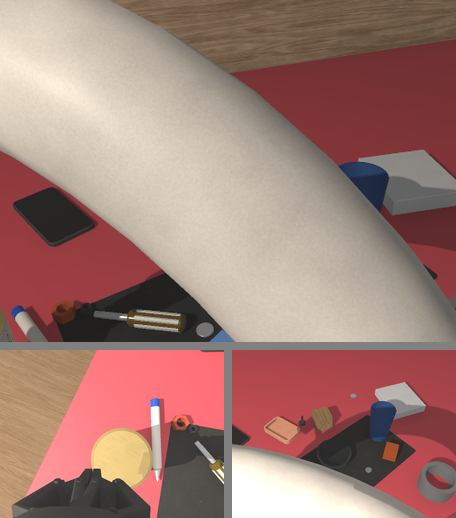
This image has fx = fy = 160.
- Depth of the can near x=122, y=456 from the viewer?
a. 37.8cm
b. 19.1cm
- b
- How far off is the screwdriver near x=214, y=463 from whoever took this picture?
a. 27.8cm
b. 50.2cm
- a
- How far are the nut near x=183, y=421 and the marker near x=156, y=437 from each other?
a. 6.1cm
b. 35.7cm
c. 10.9cm
d. 19.7cm
- a
- Determine the distance from point x=105, y=422 to point x=51, y=404.
a. 87.3cm
b. 46.9cm
- a
- How far from the screwdriver near x=214, y=463 is the can near x=122, y=456?
a. 10.5cm
b. 18.5cm
- b
- How far from the camera would you say the marker near x=156, y=437 is?
a. 58.4cm
b. 242.2cm
c. 118.9cm
d. 28.7cm
- d
